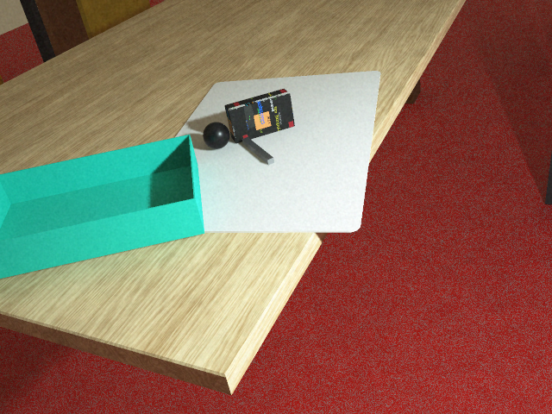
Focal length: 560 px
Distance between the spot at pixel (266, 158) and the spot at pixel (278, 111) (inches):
4.1
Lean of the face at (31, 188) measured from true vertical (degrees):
0
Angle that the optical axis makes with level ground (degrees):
33
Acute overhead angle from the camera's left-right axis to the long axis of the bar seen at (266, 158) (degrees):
62
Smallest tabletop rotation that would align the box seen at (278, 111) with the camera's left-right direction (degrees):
20
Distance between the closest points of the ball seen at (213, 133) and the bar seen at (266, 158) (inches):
0.7
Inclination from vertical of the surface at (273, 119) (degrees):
0
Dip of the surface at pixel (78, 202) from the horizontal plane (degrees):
0
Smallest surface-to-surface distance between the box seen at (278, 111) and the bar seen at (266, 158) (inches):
0.2
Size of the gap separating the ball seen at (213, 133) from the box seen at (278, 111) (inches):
0.2
